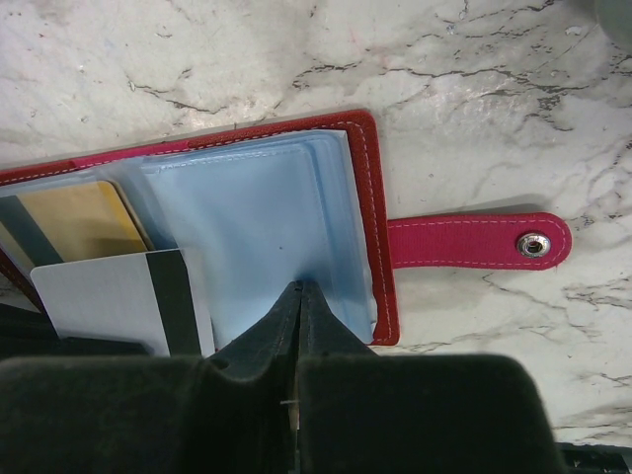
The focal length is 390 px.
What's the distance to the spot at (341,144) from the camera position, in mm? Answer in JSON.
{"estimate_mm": 114}

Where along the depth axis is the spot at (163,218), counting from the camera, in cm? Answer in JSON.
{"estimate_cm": 13.4}

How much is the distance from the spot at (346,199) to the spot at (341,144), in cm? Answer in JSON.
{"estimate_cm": 1.8}

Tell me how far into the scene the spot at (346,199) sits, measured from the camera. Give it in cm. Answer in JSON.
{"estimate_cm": 12.4}

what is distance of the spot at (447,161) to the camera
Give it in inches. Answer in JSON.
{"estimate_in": 4.8}

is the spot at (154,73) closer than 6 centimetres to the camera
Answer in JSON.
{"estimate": false}

